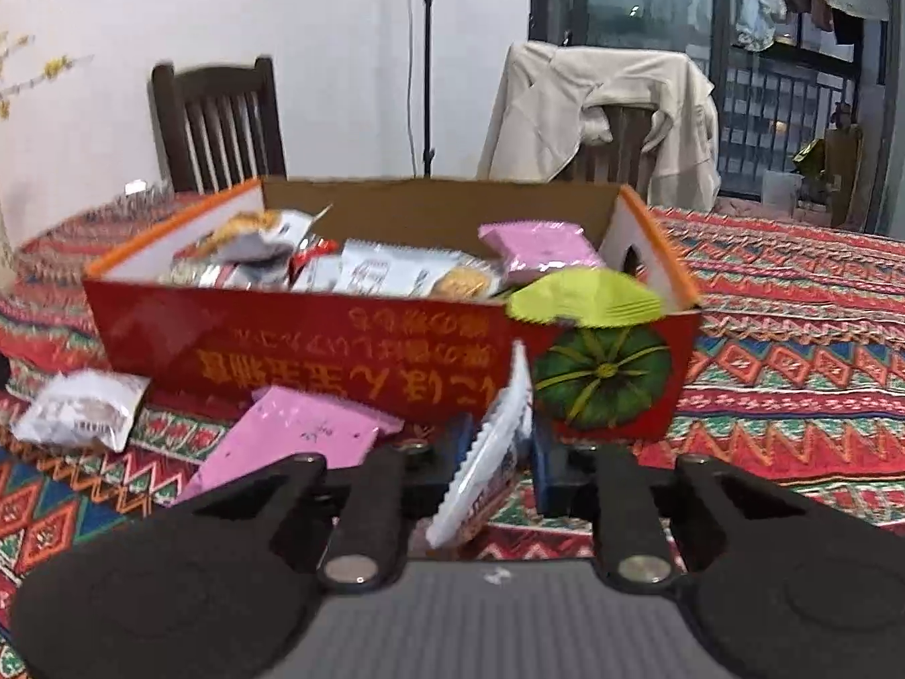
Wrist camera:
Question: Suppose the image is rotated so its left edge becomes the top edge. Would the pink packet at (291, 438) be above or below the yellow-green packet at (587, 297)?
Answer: Above

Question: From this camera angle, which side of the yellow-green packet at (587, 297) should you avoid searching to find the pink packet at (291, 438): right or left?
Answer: Right

